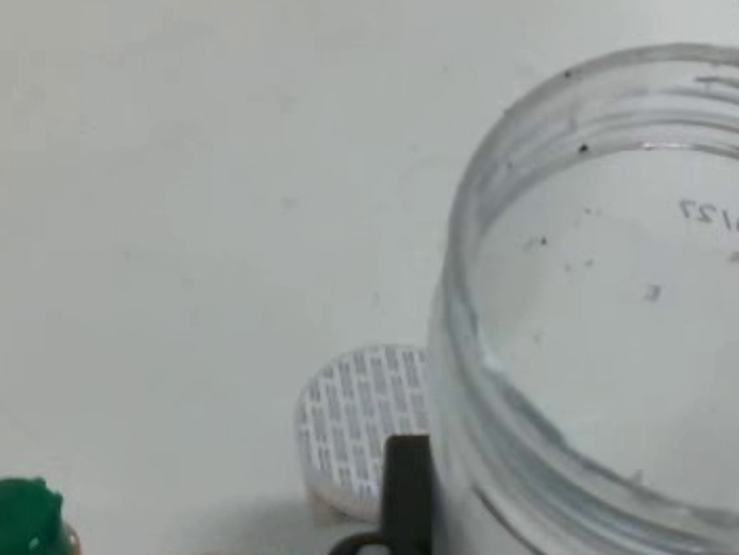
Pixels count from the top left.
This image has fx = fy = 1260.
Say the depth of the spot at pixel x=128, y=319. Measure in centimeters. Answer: 62.1cm
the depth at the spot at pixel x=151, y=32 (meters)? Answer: 0.773m
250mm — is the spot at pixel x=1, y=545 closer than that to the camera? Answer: no
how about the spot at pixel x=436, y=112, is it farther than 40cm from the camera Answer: yes
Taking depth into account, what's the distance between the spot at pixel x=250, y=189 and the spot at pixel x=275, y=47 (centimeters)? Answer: 11.9cm
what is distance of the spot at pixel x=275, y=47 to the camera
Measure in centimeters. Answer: 75.5cm
